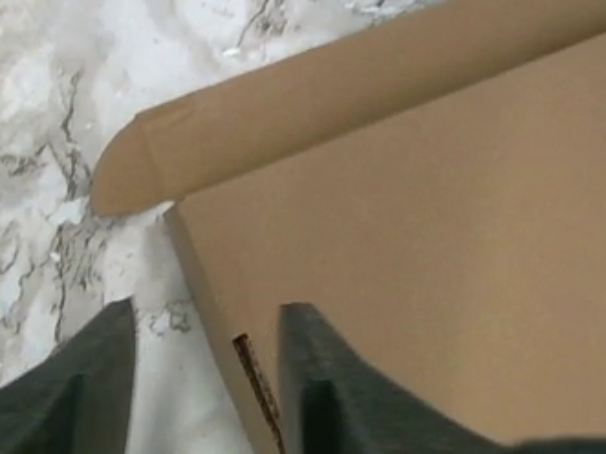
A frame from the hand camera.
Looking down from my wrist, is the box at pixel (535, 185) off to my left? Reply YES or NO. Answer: NO.
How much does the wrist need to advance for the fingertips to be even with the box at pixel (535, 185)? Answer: Around 65 mm to go.
